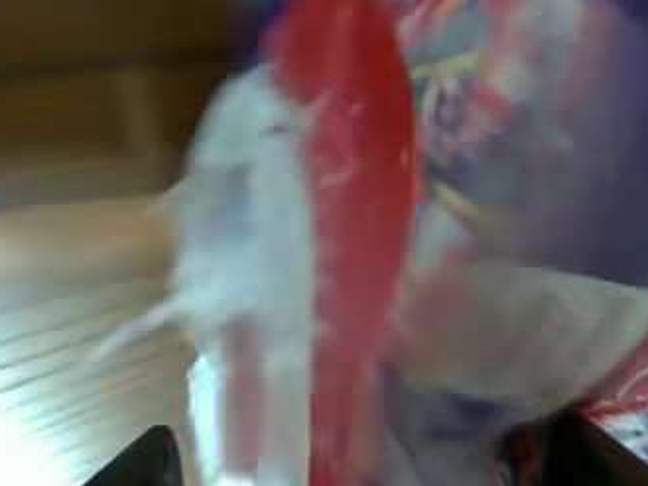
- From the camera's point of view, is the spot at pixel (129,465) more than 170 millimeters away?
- No
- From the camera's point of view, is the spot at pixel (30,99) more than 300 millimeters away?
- No
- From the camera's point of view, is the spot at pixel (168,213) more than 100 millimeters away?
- Yes
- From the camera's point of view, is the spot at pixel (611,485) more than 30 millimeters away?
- Yes
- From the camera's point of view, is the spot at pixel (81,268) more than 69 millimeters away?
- Yes
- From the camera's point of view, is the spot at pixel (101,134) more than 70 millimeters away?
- Yes
